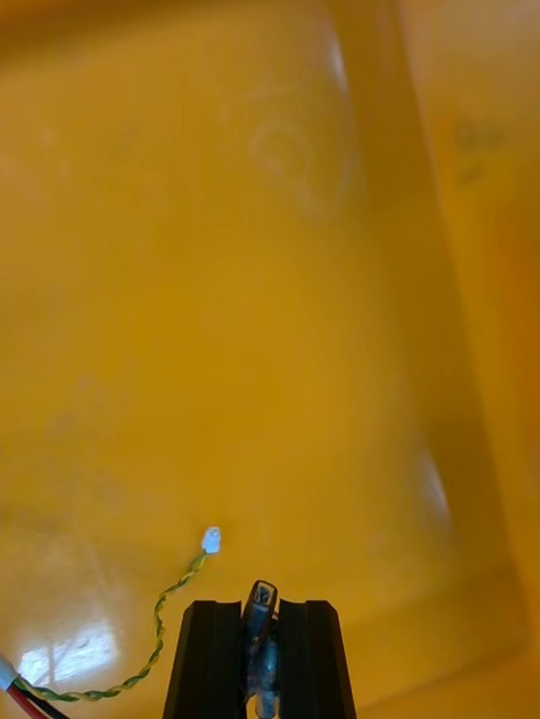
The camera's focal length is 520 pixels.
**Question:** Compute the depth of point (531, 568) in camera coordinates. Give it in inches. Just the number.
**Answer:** 7.6

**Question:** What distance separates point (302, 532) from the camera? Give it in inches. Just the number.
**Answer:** 7.3

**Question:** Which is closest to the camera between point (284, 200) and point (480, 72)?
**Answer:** point (480, 72)

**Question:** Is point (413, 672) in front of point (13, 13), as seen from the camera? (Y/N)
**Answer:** N

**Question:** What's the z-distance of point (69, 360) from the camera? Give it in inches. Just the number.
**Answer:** 6.2

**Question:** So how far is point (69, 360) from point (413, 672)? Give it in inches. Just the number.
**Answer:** 7.2

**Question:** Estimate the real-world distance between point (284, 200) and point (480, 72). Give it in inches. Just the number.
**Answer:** 2.4

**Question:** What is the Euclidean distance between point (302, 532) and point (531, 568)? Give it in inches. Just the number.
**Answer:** 3.5

